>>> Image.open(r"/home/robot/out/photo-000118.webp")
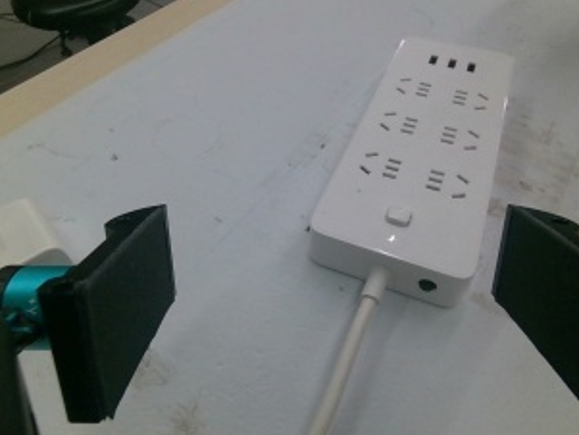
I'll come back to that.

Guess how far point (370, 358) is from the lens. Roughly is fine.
~20 cm
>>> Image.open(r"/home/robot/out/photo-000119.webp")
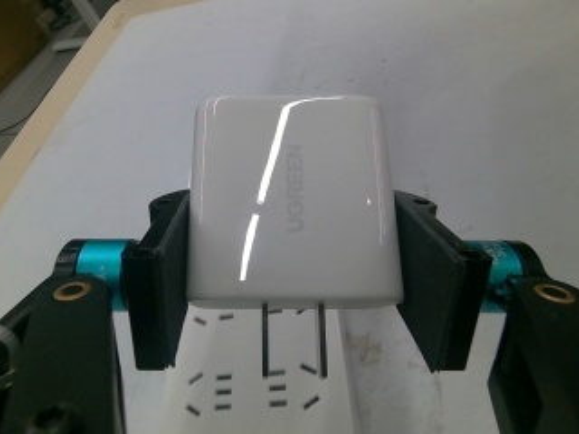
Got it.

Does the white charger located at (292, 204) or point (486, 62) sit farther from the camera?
point (486, 62)
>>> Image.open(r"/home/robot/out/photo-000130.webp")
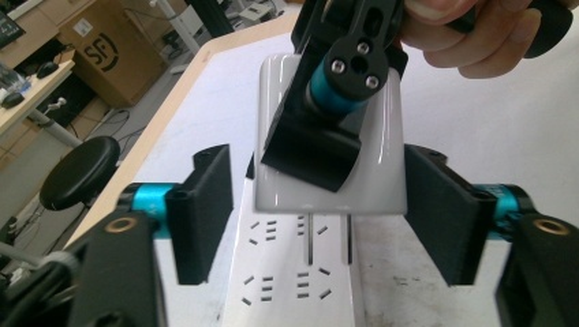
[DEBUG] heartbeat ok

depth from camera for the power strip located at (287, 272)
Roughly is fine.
~19 cm
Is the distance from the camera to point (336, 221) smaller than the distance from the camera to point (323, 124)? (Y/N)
N
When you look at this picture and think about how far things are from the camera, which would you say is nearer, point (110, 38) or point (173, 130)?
point (173, 130)
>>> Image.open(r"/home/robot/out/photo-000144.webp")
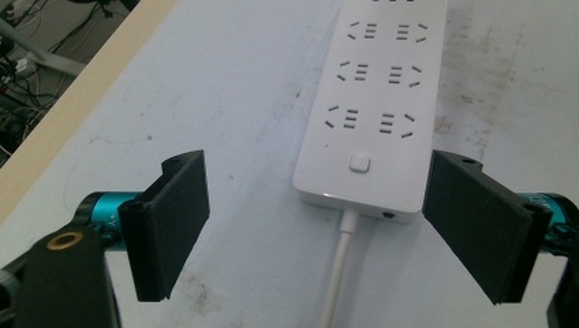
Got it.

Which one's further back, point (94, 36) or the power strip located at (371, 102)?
point (94, 36)
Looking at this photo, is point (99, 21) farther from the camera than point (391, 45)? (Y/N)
Y
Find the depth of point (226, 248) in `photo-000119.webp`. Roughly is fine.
~9 cm
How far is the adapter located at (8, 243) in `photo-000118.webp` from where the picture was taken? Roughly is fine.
~22 cm
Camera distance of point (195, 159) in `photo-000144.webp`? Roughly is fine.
~10 cm
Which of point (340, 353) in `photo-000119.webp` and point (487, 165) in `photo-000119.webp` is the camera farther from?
point (487, 165) in `photo-000119.webp`
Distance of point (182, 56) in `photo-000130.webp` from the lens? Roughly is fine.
~263 cm
